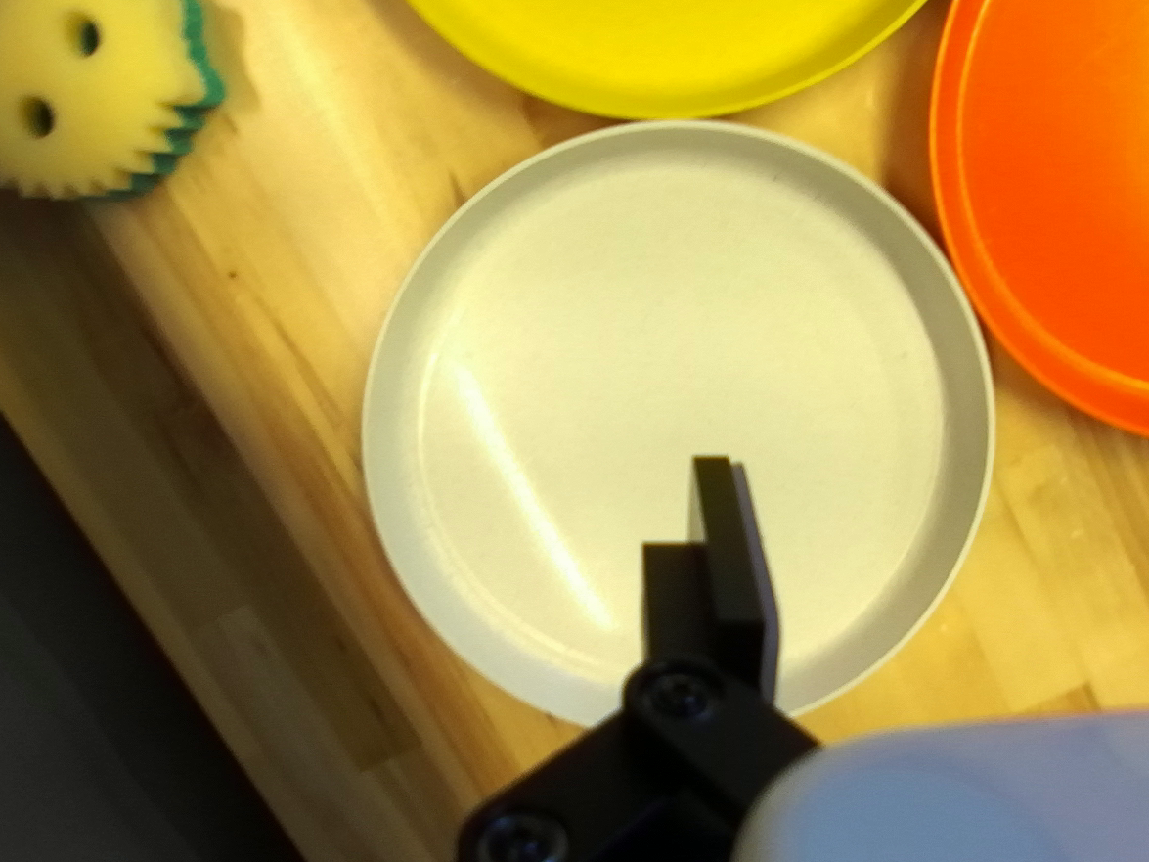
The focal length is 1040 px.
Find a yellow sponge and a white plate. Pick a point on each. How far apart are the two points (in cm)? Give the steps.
Yellow sponge: at (44, 74), depth: about 37.4 cm
White plate: at (647, 378), depth: about 42.8 cm
Offset across the image: about 24.2 cm
Depth offset = 42.8 - 37.4 = 5.4 cm
Straight-line distance = sqrt(offset across the image^2 + depth offset^2) = sqrt(24.2^2 + 5.4^2) = 24.8 cm
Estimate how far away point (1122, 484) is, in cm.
43.2
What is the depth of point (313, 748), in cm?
49.0
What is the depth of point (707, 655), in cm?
11.0
